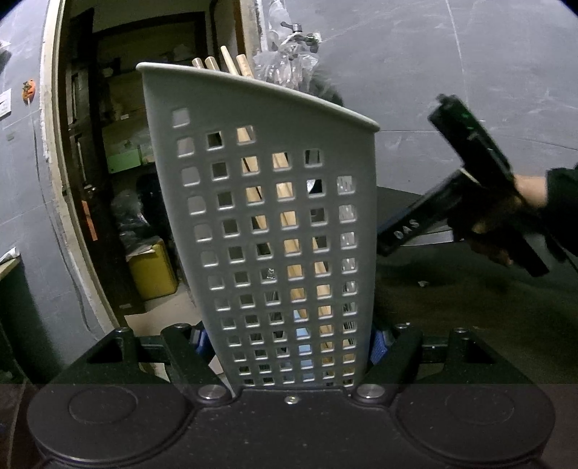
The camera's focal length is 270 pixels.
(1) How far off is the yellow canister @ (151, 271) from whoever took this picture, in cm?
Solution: 156.1 centimetres
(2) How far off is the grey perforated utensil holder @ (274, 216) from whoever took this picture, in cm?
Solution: 7.9 centimetres
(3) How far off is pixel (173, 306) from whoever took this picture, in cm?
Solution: 160.8 centimetres
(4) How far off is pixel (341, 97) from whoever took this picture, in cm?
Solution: 64.8 centimetres
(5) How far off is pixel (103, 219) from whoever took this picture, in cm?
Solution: 125.3 centimetres
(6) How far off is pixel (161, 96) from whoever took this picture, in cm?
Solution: 6.3 centimetres
